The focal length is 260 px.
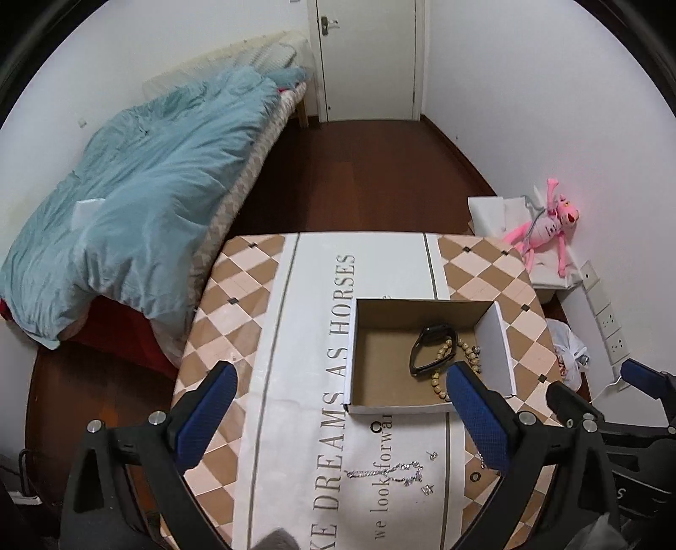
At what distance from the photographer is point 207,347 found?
1.103 feet

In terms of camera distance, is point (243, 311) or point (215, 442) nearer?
point (215, 442)

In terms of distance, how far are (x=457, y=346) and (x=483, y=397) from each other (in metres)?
0.264

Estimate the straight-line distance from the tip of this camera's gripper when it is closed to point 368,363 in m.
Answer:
0.196

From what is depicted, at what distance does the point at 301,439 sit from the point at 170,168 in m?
0.541

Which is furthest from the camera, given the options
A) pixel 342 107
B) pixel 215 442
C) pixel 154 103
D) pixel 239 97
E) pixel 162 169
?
pixel 342 107

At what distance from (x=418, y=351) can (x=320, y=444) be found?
0.167 m

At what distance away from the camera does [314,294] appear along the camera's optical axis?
1.252 feet

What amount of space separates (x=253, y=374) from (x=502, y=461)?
310 millimetres

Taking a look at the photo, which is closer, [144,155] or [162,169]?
[162,169]

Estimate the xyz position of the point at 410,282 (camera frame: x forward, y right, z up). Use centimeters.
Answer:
(38.3, 10.7, 0.8)

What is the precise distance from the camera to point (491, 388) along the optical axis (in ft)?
0.832

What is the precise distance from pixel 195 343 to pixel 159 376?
62.9 cm

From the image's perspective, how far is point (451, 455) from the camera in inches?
9.27

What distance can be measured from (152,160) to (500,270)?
37.01 inches

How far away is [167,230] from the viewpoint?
0.350 meters

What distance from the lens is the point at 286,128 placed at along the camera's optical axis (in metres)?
1.969

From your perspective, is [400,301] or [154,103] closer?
[400,301]

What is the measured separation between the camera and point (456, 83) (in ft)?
3.825

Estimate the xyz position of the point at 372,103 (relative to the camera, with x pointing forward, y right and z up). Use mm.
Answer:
(1855, 293, 1620)

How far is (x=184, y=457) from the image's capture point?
2.24 inches

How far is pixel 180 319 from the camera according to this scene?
1.219ft

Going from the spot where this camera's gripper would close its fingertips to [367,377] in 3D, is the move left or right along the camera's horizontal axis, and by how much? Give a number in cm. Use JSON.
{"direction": "right", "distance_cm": 3.5}

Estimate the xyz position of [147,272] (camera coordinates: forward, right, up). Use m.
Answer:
(0.319, -0.295, 0.024)

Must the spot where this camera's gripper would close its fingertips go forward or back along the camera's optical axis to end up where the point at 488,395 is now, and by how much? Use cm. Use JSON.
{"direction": "back", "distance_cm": 5.2}

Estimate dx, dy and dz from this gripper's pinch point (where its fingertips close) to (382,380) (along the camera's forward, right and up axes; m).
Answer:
(0.169, 0.053, -0.077)

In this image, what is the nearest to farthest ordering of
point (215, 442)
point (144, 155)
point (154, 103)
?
point (215, 442) → point (144, 155) → point (154, 103)
